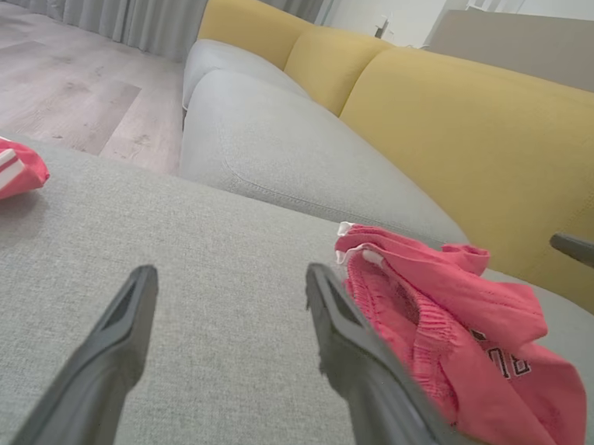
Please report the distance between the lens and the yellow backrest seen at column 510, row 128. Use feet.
3.0 ft

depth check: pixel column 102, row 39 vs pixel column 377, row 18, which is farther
pixel column 102, row 39

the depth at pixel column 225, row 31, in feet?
8.5 ft

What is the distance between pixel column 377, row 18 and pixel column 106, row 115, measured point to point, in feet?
5.5 ft

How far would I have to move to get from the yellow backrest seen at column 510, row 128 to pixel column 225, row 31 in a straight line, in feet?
7.3 ft

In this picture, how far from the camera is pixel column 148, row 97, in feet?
6.6 ft

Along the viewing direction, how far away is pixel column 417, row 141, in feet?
3.8 ft

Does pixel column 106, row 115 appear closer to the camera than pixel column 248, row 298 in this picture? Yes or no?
no

